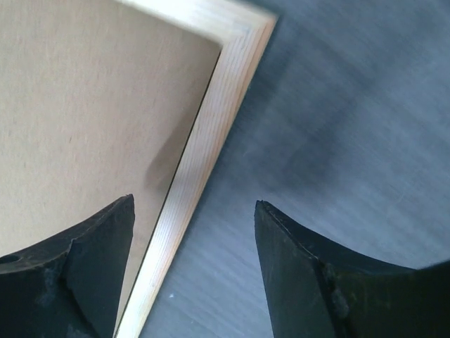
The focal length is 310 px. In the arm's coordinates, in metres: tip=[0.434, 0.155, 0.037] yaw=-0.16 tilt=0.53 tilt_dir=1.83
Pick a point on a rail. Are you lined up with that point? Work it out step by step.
Rail: pixel (211, 134)
Where the gripper would land: (201, 186)
Error right in the picture ≈ 0.005 m
Error up in the picture ≈ 0.030 m
Picture right, in the arm's axes = (cos(yaw), sin(yaw)) = (cos(-0.16), sin(-0.16)) = (0.987, -0.159)
Picture up, in the arm's axes = (-sin(yaw), cos(yaw)) = (0.159, 0.987)
Move = error right · picture right + error up · picture up = 0.005 · (0.987, -0.159) + 0.030 · (0.159, 0.987) = (0.010, 0.029) m
New position = tip + move = (0.434, 0.155) + (0.010, 0.029) = (0.444, 0.184) m
Length of the move = √(0.010² + 0.029²) = 0.031 m
Lined up (within 0.02 m)? 0.031 ≥ 0.02, so no
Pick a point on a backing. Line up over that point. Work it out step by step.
Backing: pixel (39, 105)
Where the gripper would land: (201, 186)
Error right in the picture ≈ -0.094 m
Error up in the picture ≈ 0.040 m
Picture right, in the arm's axes = (cos(yaw), sin(yaw)) = (cos(-0.16), sin(-0.16)) = (0.987, -0.159)
Picture up, in the arm's axes = (-sin(yaw), cos(yaw)) = (0.159, 0.987)
Move = error right · picture right + error up · picture up = -0.094 · (0.987, -0.159) + 0.040 · (0.159, 0.987) = (-0.086, 0.054) m
New position = tip + move = (0.434, 0.155) + (-0.086, 0.054) = (0.348, 0.209) m
Length of the move = √((-0.086)² + 0.054²) = 0.102 m
Lined up before moving (within 0.02 m)? 0.102 ≥ 0.02, so no
